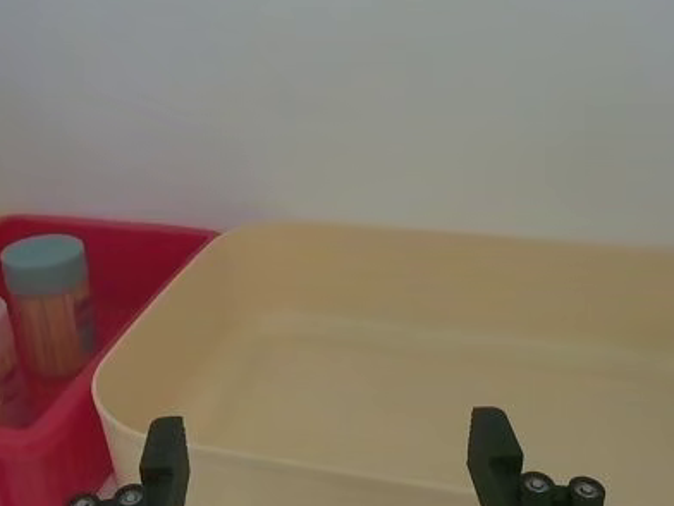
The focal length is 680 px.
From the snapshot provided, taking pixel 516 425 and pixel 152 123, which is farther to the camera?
pixel 152 123

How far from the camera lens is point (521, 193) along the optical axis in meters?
0.440

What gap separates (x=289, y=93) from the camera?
45.2 centimetres

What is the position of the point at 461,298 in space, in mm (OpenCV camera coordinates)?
(80, 30, 444)

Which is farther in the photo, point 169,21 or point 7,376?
point 169,21

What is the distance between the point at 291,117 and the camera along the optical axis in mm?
459

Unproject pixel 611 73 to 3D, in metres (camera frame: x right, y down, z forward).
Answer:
(0.157, -0.103, 0.400)

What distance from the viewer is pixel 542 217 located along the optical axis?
440 mm

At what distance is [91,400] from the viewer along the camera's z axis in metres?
0.311

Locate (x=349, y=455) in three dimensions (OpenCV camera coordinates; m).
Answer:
(0.007, 0.108, 0.356)

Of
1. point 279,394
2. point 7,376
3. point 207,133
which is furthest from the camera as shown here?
point 207,133

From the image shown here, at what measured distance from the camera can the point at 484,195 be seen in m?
0.446

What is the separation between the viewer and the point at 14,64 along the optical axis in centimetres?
49.6

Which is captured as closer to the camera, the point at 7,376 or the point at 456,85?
the point at 7,376

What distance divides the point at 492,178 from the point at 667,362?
152 mm

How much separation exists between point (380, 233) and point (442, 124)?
0.079 metres

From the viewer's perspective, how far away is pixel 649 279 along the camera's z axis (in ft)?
1.377

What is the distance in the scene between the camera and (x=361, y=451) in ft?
1.179

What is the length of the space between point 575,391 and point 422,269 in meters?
0.119

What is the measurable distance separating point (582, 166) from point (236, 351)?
0.247m

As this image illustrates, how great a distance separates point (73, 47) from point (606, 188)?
373 millimetres

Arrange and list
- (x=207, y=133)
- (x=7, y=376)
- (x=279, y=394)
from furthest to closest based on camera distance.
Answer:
(x=207, y=133)
(x=279, y=394)
(x=7, y=376)
